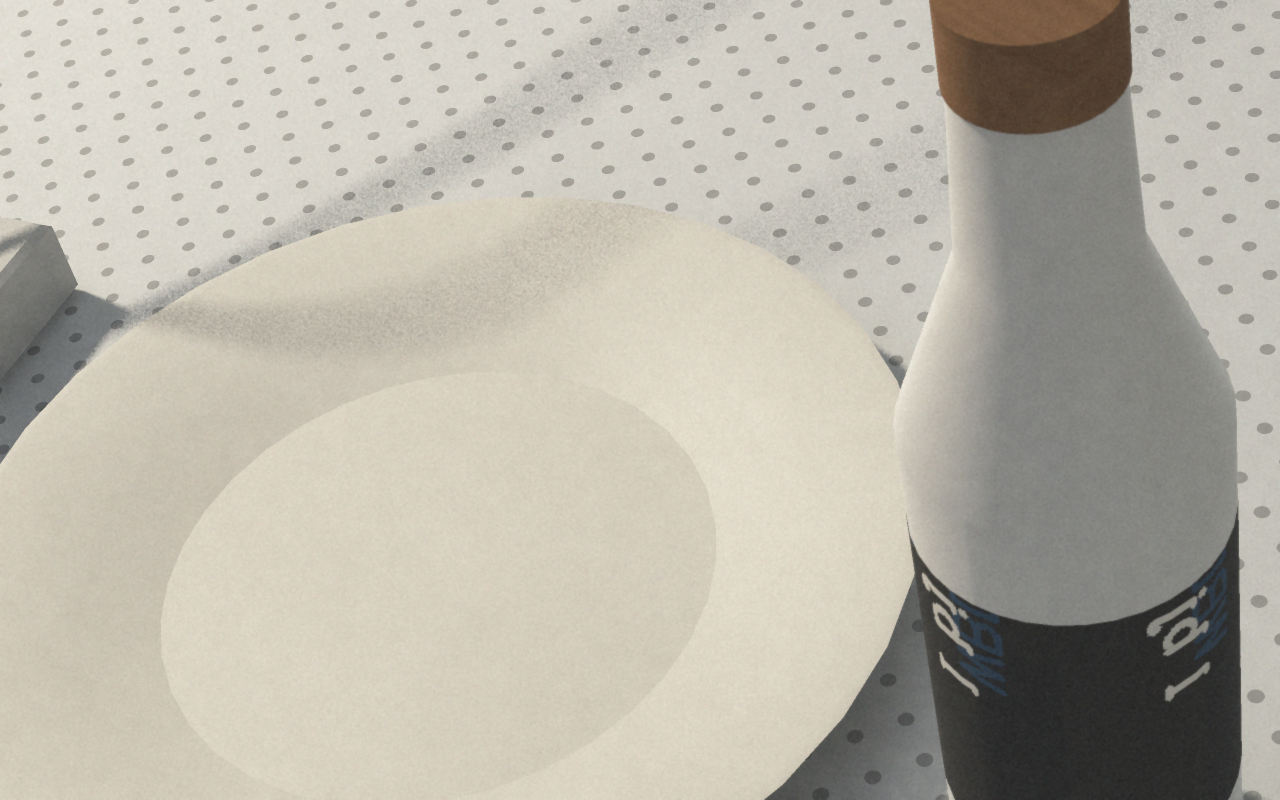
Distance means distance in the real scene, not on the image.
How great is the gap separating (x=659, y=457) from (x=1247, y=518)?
147 mm

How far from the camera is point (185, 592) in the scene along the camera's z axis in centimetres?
64.1

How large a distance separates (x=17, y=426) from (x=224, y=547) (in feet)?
0.296

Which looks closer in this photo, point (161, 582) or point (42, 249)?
point (161, 582)

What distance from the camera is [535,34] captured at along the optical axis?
791 millimetres

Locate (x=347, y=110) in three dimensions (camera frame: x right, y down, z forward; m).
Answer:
(-0.090, -0.089, 0.780)

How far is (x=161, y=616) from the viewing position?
637mm

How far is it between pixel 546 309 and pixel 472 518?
71mm

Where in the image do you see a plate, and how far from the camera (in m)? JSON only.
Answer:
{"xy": [456, 523], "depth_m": 0.641}

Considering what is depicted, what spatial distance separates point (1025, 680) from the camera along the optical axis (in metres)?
0.457

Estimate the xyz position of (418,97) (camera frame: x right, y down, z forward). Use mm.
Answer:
(-68, -93, 778)

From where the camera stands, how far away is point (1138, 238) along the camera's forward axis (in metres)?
0.409

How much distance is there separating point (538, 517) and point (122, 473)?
114mm

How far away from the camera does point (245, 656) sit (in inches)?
24.49

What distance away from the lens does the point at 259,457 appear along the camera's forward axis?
0.671 meters

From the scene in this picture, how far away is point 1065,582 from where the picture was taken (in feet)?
1.426

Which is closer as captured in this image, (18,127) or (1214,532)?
(1214,532)

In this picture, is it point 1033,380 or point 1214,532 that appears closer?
point 1033,380
